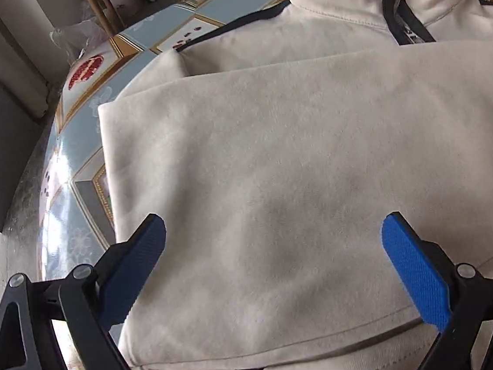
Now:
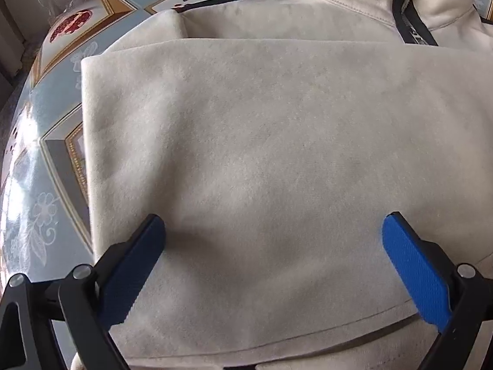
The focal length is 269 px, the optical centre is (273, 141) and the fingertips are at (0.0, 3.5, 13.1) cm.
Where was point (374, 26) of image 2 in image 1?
[366, 33]
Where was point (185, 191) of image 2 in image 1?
[196, 216]
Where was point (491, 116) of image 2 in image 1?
out of view
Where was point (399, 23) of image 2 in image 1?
[391, 24]
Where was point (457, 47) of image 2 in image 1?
[455, 38]
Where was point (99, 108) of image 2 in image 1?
[117, 151]
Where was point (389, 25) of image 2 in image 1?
[382, 28]
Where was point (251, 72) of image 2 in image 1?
[248, 101]
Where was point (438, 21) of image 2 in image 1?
[434, 14]
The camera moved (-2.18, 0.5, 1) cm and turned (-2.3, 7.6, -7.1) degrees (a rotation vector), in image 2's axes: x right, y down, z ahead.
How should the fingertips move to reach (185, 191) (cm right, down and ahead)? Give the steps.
In image 1: (196, 216)
Lens distortion: small
Without the rotation = (196, 216) rotated by (2.3, -7.6, 7.1) degrees = (148, 195)
Disparity in x = 148 - 185 = -37 px
Pixels from centre = 148 - 273 = -125 px
Depth = (focal length * move right - pixels from centre * move ahead) / disparity = (269 * (-2.18) - (-125) * 1) / (-37) = (-586.42 - (-125)) / (-37) = -461.42 / (-37) = 12.5 cm
Right of the camera ~ -4.3 cm
Down from the camera ~ 2.4 cm
From the fingertips = (right, down, depth) - fingertips = (-4.3, 2.4, 12.5) - (0.0, 3.5, 13.1) = (-4.3, -1.1, -0.6) cm
Between the fingers? maybe
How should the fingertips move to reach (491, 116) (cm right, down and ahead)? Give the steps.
In image 1: out of view, so can't triangulate
Estimated depth ~ 15.4 cm
Right of the camera ~ 16.6 cm
Down from the camera ~ -1.9 cm
From the fingertips = (right, down, depth) - fingertips = (16.6, -1.9, 15.4) - (0.0, 3.5, 13.1) = (16.6, -5.4, 2.3) cm
Between the fingers? no
